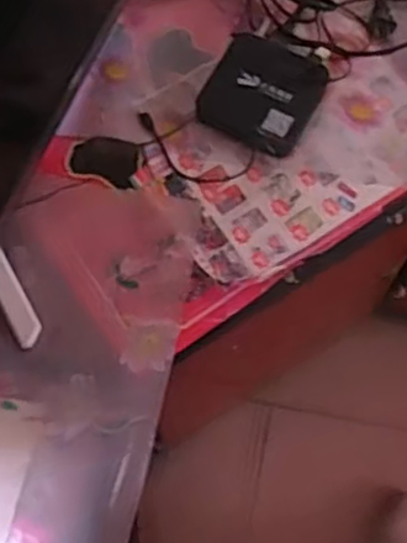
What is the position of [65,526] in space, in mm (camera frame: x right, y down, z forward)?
(-106, 198, 609)

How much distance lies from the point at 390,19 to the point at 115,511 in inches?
20.20

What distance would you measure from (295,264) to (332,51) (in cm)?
21.2

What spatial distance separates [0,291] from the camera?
658mm

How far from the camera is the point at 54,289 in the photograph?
26.52 inches

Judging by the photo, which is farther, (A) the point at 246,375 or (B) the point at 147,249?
(A) the point at 246,375

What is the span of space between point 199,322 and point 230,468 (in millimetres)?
703

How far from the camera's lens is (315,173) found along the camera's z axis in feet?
2.309

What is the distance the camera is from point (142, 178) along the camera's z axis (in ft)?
2.317

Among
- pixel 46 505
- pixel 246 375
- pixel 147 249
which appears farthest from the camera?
pixel 246 375

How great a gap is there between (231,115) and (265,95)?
0.037m

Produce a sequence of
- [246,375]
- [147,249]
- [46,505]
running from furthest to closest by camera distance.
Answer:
[246,375] → [147,249] → [46,505]

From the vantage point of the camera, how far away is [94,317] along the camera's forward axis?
66.7 cm

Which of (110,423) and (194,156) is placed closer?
(110,423)

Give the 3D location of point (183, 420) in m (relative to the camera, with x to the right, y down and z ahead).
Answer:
(-0.033, 0.244, 1.274)

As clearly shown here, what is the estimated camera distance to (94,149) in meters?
0.716

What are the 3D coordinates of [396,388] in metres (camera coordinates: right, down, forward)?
(0.328, 0.198, 1.294)

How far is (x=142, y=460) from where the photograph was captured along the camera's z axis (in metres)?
0.641

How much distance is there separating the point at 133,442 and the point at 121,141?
27.3 cm

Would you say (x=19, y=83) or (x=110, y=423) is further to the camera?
(x=19, y=83)

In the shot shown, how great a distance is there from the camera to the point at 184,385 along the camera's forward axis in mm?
1260

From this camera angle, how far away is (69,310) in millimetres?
668

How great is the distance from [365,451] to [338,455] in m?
0.047
